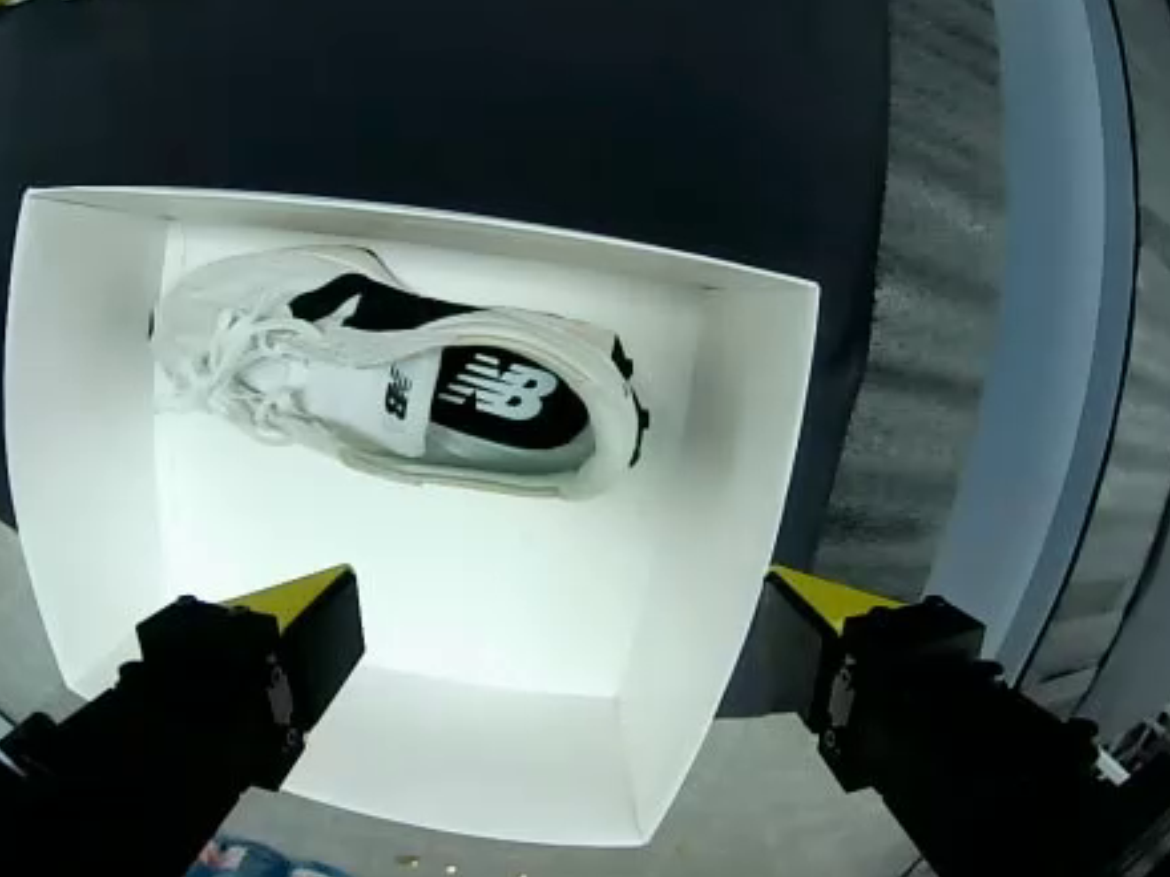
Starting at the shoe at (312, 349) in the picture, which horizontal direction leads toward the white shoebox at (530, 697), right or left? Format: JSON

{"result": "right"}

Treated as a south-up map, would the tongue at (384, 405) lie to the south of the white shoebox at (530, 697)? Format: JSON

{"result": "yes"}

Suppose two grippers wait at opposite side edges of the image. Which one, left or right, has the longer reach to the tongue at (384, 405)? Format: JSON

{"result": "right"}

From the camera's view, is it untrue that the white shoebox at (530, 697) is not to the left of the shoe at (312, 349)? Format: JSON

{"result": "no"}

